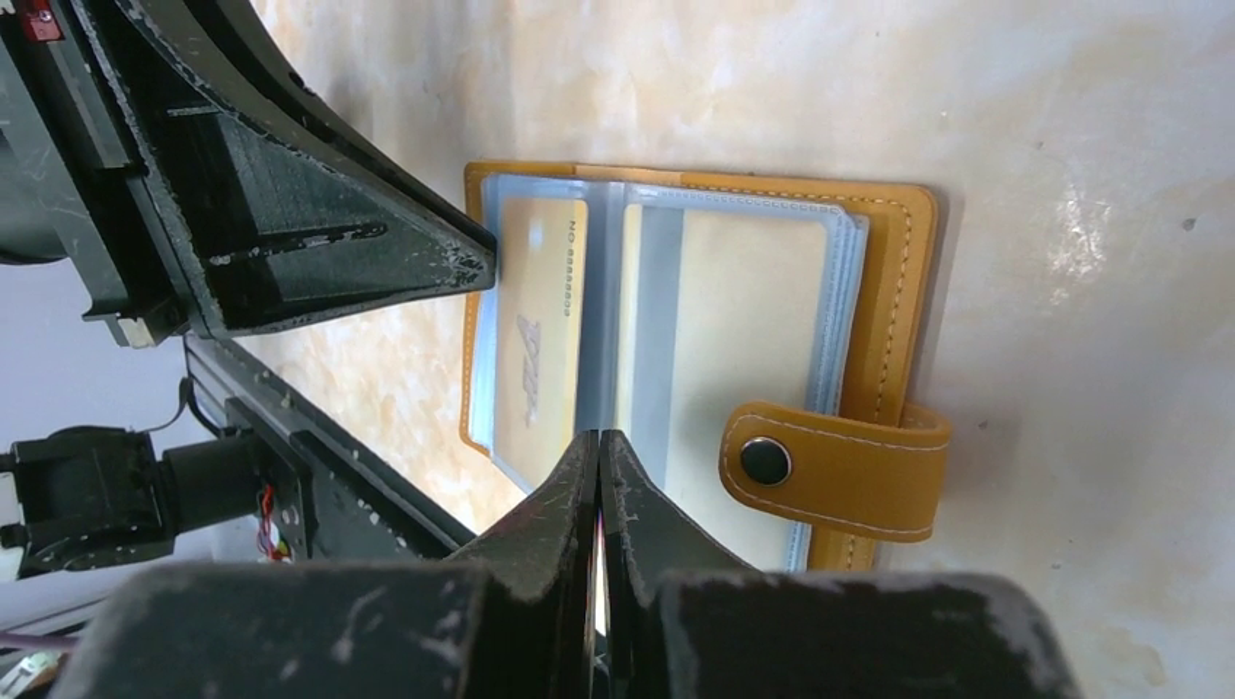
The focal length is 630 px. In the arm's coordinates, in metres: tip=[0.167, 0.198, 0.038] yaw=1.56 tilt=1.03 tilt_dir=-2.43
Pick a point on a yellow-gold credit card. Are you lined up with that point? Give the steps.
Yellow-gold credit card: pixel (542, 224)
Where the gripper would land if lowered straight down: (654, 426)
Error right in the picture ≈ -0.042 m
Error up in the picture ≈ 0.052 m
Picture right, in the arm's axes = (cos(yaw), sin(yaw)) = (cos(1.56), sin(1.56)) = (0.011, 1.000)
Picture up, in the arm's axes = (-sin(yaw), cos(yaw)) = (-1.000, 0.011)
Move = error right * picture right + error up * picture up = -0.042 * (0.011, 1.000) + 0.052 * (-1.000, 0.011) = (-0.052, -0.041) m
Goal = tip + move = (0.167, 0.198) + (-0.052, -0.041) = (0.115, 0.157) m
Length of the move = sqrt((-0.052)^2 + (-0.041)^2) = 0.066 m
Lined up (within 0.02 m)? 0.066 >= 0.02, so no
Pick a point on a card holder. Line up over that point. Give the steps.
Card holder: pixel (734, 284)
Where the gripper would land if lowered straight down: (654, 426)
Error right in the picture ≈ 0.024 m
Error up in the picture ≈ 0.037 m
Picture right, in the arm's axes = (cos(yaw), sin(yaw)) = (cos(1.56), sin(1.56)) = (0.011, 1.000)
Picture up, in the arm's axes = (-sin(yaw), cos(yaw)) = (-1.000, 0.011)
Move = error right * picture right + error up * picture up = 0.024 * (0.011, 1.000) + 0.037 * (-1.000, 0.011) = (-0.037, 0.024) m
Goal = tip + move = (0.167, 0.198) + (-0.037, 0.024) = (0.130, 0.222) m
Length of the move = sqrt((-0.037)^2 + 0.024^2) = 0.044 m
Lined up already (within 0.02 m)? 0.044 >= 0.02, so no
